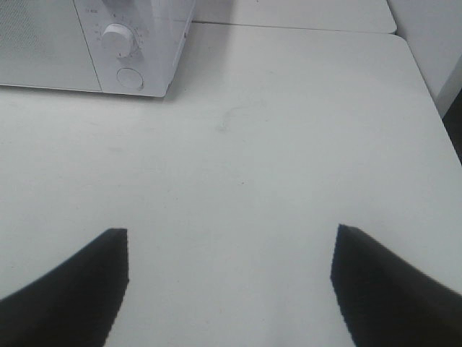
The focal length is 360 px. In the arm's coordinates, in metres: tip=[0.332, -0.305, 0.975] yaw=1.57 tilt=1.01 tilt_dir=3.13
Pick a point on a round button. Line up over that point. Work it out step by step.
Round button: at (130, 78)
Going straight down, the gripper lands: below the image
Error right in the image ≈ -0.126 m
Error up in the image ≈ 0.345 m
Image right, in the arm's axes = (cos(yaw), sin(yaw)) = (cos(1.57), sin(1.57)) = (0.001, 1.000)
Image up, in the arm's axes = (-sin(yaw), cos(yaw)) = (-1.000, 0.001)
Move = error right × image right + error up × image up = -0.126 × (0.001, 1.000) + 0.345 × (-1.000, 0.001) = (-0.345, -0.126) m
New position = tip + move = (0.332, -0.305) + (-0.345, -0.126) = (-0.013, -0.431) m
Length of the move = √((-0.345)² + (-0.126)²) = 0.367 m
Lined up before the move (within 0.02 m)? 0.367 ≥ 0.02, so no
